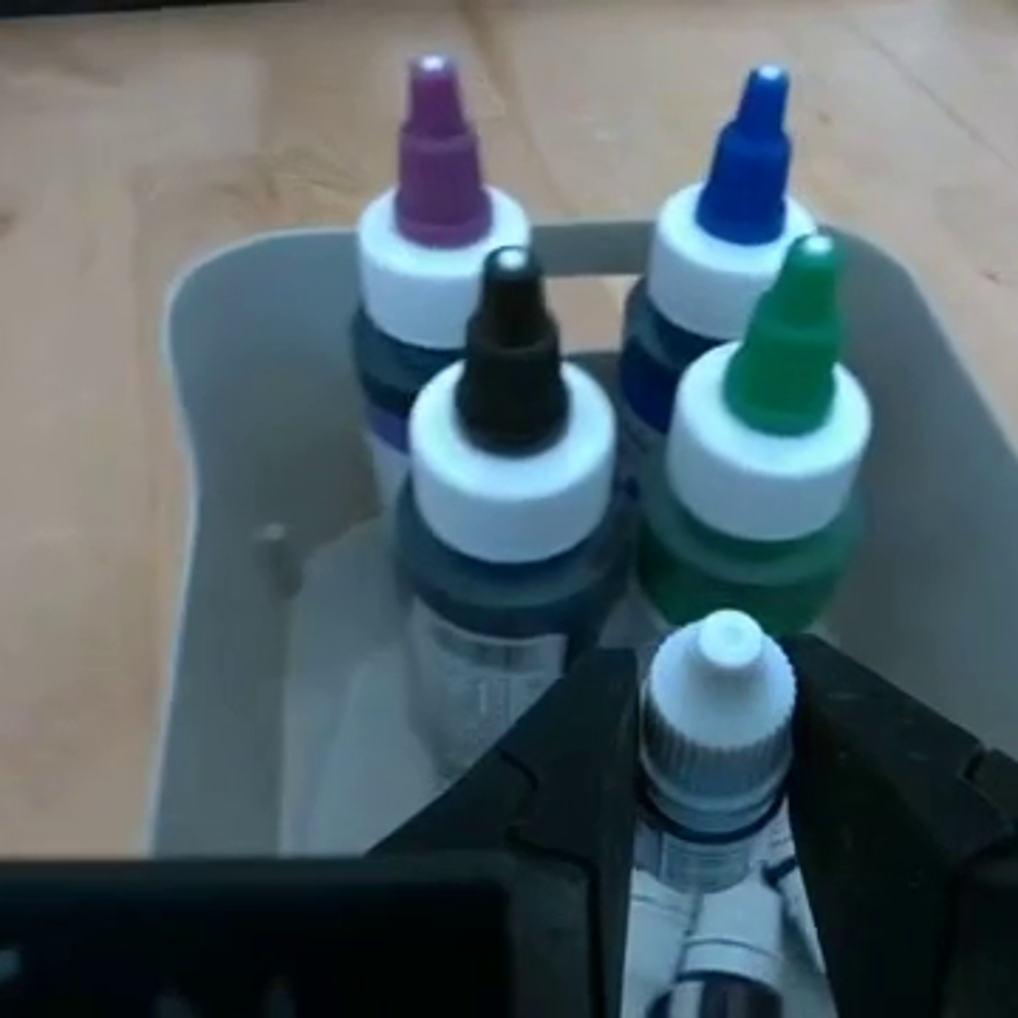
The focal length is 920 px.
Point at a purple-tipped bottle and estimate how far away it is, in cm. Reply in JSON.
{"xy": [439, 241], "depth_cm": 13.9}
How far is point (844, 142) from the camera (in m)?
0.370
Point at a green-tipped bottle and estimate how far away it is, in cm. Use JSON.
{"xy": [776, 425], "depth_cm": 12.0}
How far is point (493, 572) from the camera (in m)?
0.127
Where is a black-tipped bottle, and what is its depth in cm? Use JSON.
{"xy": [510, 451], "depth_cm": 11.7}
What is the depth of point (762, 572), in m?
0.132
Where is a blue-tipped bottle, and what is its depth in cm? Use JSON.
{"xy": [739, 219], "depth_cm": 14.5}
